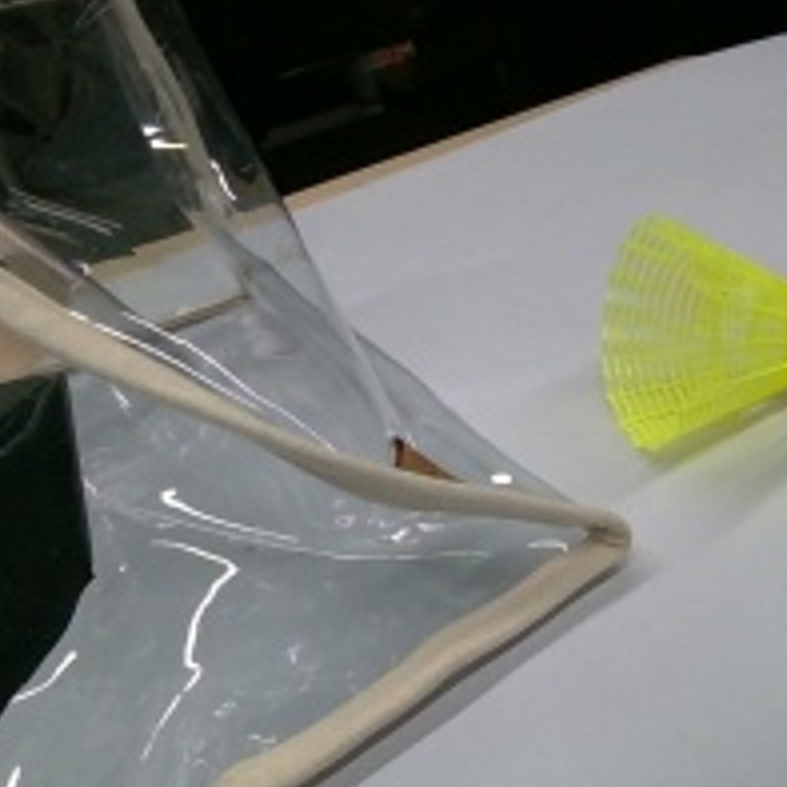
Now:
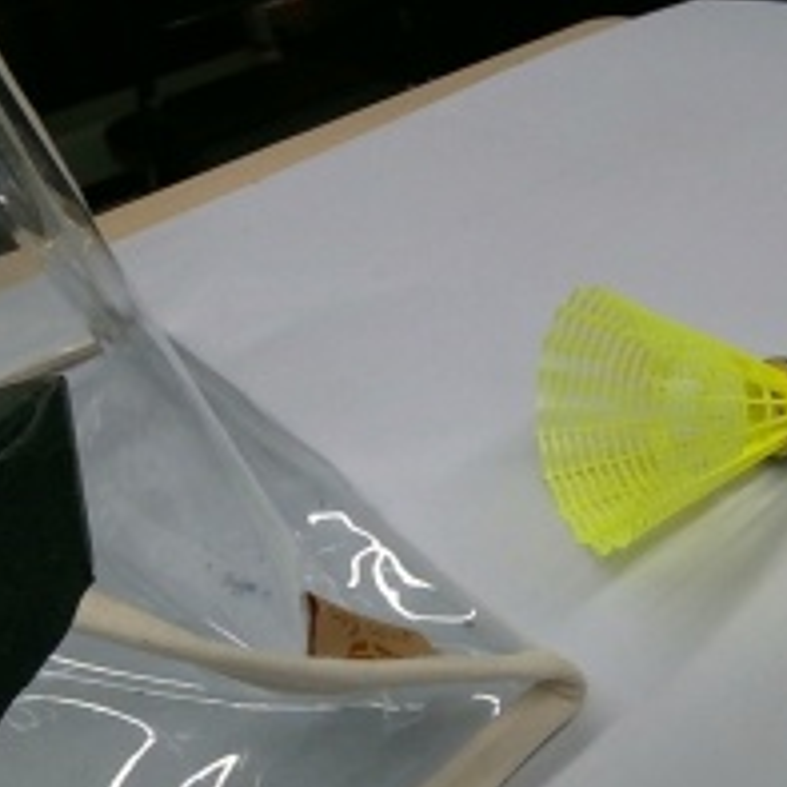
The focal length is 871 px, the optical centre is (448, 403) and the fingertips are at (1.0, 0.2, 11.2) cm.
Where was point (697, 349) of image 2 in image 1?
[746, 278]
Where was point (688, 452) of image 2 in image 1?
[733, 369]
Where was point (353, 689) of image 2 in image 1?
[431, 502]
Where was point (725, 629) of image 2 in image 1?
[760, 510]
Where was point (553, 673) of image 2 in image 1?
[602, 520]
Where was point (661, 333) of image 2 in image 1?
[714, 264]
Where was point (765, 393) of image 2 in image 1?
out of view
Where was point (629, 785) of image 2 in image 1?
[666, 615]
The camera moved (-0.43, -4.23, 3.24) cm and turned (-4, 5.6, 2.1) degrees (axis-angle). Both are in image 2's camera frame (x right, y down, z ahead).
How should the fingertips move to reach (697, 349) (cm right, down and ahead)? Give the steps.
Match in image 1: (746, 278)
Lens distortion: small
Without the rotation = (746, 278) rotated by (4, -5.6, -2.1) degrees = (651, 210)
Disparity in y = 210 - 349 = -139 px
Pixels from centre = 210 - 403 = -193 px
Depth = (focal length * move down - pixels from centre * move ahead) / disparity = (871 * (-4.23) - (-193) * 3.24) / (-139) = (-3684.33 - (-625.32)) / (-139) = -3059.01 / (-139) = 22.0 cm
Right of the camera = (x - centre x) * depth / focal length = (697 - 448) * 22.0 / 871 = 6.3 cm
Down from the camera = (y - centre y) * depth / focal length = (349 - 403) * 22.0 / 871 = -1.4 cm
From the fingertips = (right, down, depth) - fingertips = (6.3, -1.4, 22.0) - (1.0, 0.2, 11.2) = (5.3, -1.6, 10.8) cm
Would closing now pinch that exact spot? no
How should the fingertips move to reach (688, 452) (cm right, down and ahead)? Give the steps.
Match in image 1: (733, 369)
Lens distortion: small
Without the rotation = (733, 369) rotated by (4, -5.6, -2.1) degrees = (640, 301)
Disparity in y = 301 - 452 = -151 px
Pixels from centre = 301 - 403 = -102 px
Depth = (focal length * move down - pixels from centre * move ahead) / disparity = (871 * (-4.23) - (-102) * 3.24) / (-151) = (-3684.33 - (-330.48)) / (-151) = -3353.85 / (-151) = 22.2 cm
Right of the camera = (x - centre x) * depth / focal length = (688 - 448) * 22.2 / 871 = 6.1 cm
Down from the camera = (y - centre y) * depth / focal length = (452 - 403) * 22.2 / 871 = 1.2 cm
From the fingertips = (right, down, depth) - fingertips = (6.1, 1.2, 22.2) - (1.0, 0.2, 11.2) = (5.1, 1.0, 11.0) cm
Would closing now pinch that exact spot? no
